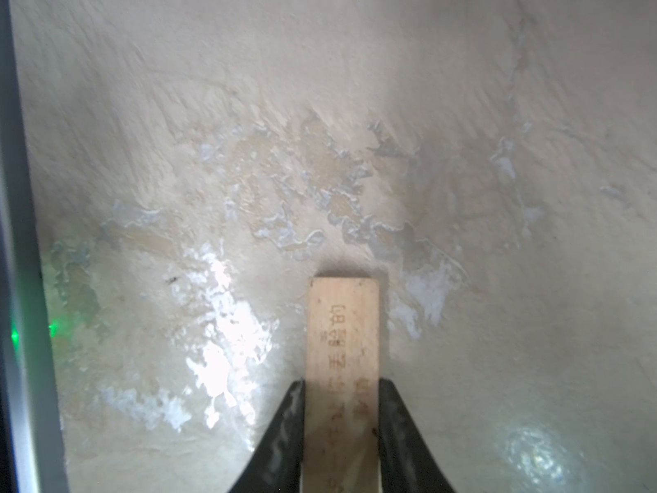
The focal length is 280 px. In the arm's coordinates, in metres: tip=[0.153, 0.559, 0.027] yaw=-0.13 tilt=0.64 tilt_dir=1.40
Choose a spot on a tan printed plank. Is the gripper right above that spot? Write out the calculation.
Tan printed plank: pixel (343, 333)
Spot straight below the gripper: (338, 401)
Offset right in the picture ≈ 0.000 m
Offset up in the picture ≈ 0.021 m
Picture right, in the arm's axes = (cos(yaw), sin(yaw)) = (cos(-0.13), sin(-0.13)) = (0.992, -0.130)
Picture up, in the arm's axes = (-sin(yaw), cos(yaw)) = (0.130, 0.992)
Move = offset right × picture right + offset up × picture up = 0.000 × (0.992, -0.130) + 0.021 × (0.130, 0.992) = (0.003, 0.021) m
Goal = tip + move = (0.153, 0.559) + (0.003, 0.021) = (0.156, 0.580) m
Distance to move = √(0.003² + 0.021²) = 0.021 m
Lined up (within 0.02 m)? 0.021 ≥ 0.02, so no
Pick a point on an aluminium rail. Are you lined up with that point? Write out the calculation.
Aluminium rail: pixel (16, 256)
Spot straight below the gripper: (338, 401)
Offset right in the picture ≈ -0.126 m
Offset up in the picture ≈ 0.047 m
Picture right, in the arm's axes = (cos(yaw), sin(yaw)) = (cos(-0.13), sin(-0.13)) = (0.992, -0.130)
Picture up, in the arm's axes = (-sin(yaw), cos(yaw)) = (0.130, 0.992)
Move = offset right × picture right + offset up × picture up = -0.126 × (0.992, -0.130) + 0.047 × (0.130, 0.992) = (-0.119, 0.063) m
Goal = tip + move = (0.153, 0.559) + (-0.119, 0.063) = (0.034, 0.622) m
Distance to move = √((-0.119)² + 0.063²) = 0.135 m
Lined up (within 0.02 m)? 0.135 ≥ 0.02, so no
